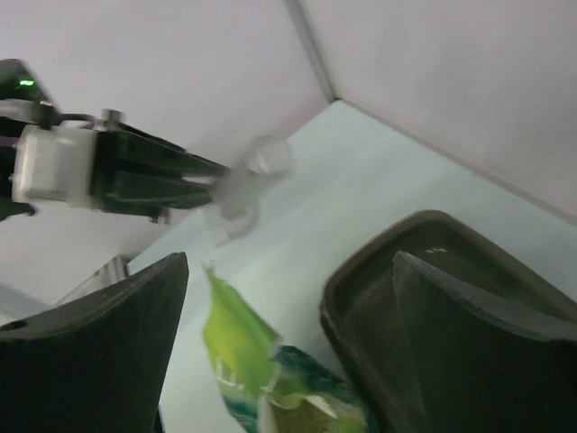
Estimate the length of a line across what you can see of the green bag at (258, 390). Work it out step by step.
Actual span ≈ 10.9 cm
Edge pixels: (235, 418), (294, 347)
Span in the image = √((294 - 235)² + (418 - 347)²) = 92 px
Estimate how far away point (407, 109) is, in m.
0.710
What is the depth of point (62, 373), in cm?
6.9
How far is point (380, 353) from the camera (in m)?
0.514
